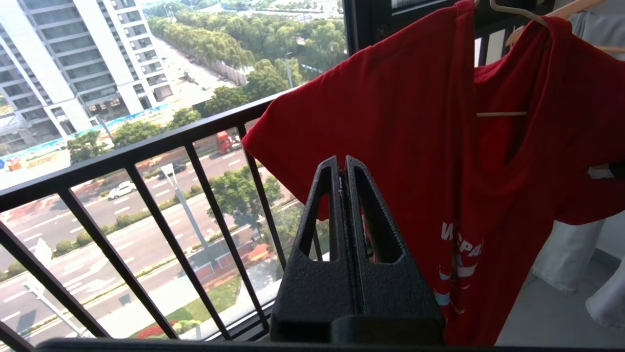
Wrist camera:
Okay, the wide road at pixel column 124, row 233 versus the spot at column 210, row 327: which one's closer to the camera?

Closer: the wide road at pixel column 124, row 233

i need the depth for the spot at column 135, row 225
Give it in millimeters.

It's roughly 747 millimeters from the lens.

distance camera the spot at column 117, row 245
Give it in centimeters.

74.3 centimeters from the camera.

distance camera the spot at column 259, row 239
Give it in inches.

Looks like 36.9 inches.

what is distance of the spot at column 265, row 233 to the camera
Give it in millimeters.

I'd estimate 939 millimeters.

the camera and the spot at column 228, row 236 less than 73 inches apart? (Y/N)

Y.

